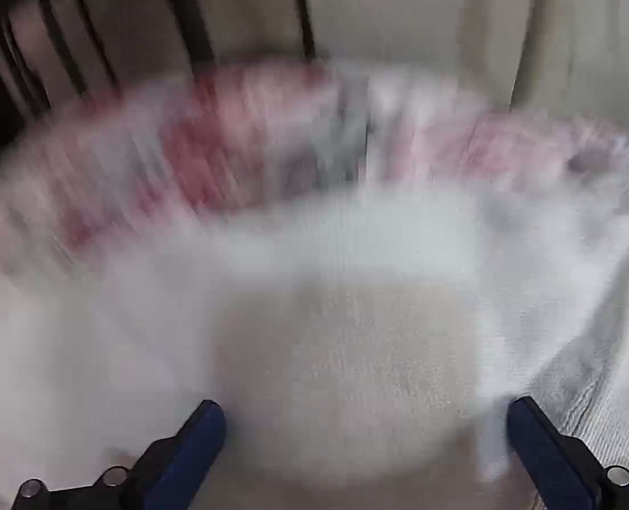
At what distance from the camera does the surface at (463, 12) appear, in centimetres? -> 42.2 centimetres
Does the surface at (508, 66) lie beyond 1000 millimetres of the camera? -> no
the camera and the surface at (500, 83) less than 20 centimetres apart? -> no
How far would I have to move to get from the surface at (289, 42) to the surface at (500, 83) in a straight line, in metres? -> 0.383 metres
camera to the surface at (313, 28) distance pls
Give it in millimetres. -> 536 millimetres
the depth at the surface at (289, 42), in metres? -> 0.574 metres
